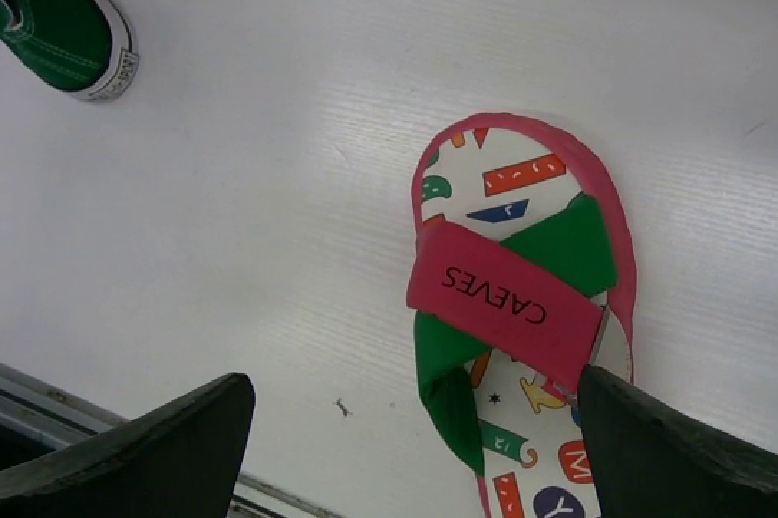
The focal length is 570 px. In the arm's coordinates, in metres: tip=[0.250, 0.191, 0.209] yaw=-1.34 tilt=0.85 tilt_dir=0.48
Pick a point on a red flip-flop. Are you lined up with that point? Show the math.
Red flip-flop: at (521, 287)
Going straight down, the gripper lands at: (484, 342)
Offset right in the image ≈ 0.014 m
Offset up in the image ≈ 0.022 m
Image right, in the arm's axes = (cos(yaw), sin(yaw)) = (cos(-1.34), sin(-1.34)) = (0.229, -0.973)
Image up, in the arm's axes = (-sin(yaw), cos(yaw)) = (0.973, 0.229)
Move = offset right × image right + offset up × image up = 0.014 × (0.229, -0.973) + 0.022 × (0.973, 0.229) = (0.025, -0.009) m
New position = tip + move = (0.250, 0.191) + (0.025, -0.009) = (0.275, 0.182) m
Length of the move = √(0.025² + (-0.009)²) = 0.027 m
Lined up (within 0.02 m)? 0.027 ≥ 0.02, so no
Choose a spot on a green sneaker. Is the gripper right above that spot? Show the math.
Green sneaker: at (52, 17)
Going straight down, the gripper lands at: (484, 342)
Offset right in the image ≈ -0.266 m
Offset up in the image ≈ 0.186 m
Image right, in the arm's axes = (cos(yaw), sin(yaw)) = (cos(-1.34), sin(-1.34)) = (0.229, -0.973)
Image up, in the arm's axes = (-sin(yaw), cos(yaw)) = (0.973, 0.229)
Move = offset right × image right + offset up × image up = -0.266 × (0.229, -0.973) + 0.186 × (0.973, 0.229) = (0.120, 0.301) m
New position = tip + move = (0.250, 0.191) + (0.120, 0.301) = (0.370, 0.492) m
Length of the move = √(0.120² + 0.301²) = 0.324 m
Lined up (within 0.02 m)? 0.324 ≥ 0.02, so no
